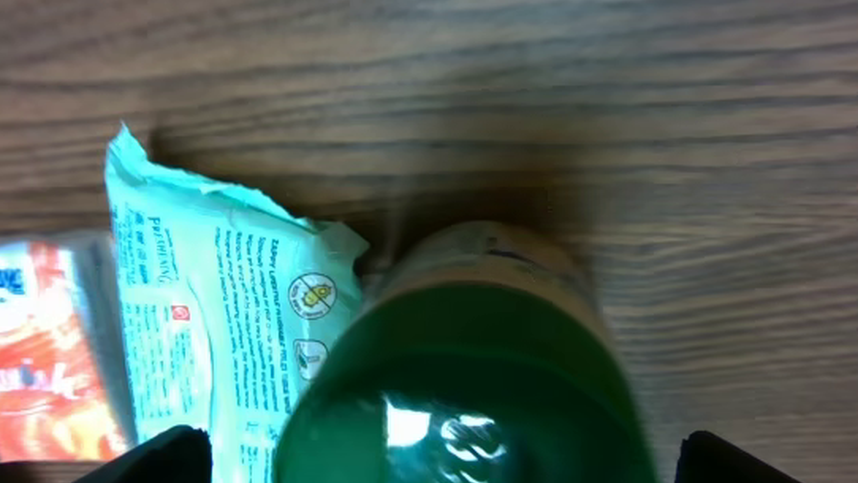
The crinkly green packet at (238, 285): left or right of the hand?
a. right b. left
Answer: b
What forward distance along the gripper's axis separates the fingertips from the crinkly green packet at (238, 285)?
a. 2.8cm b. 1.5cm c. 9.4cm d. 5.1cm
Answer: d
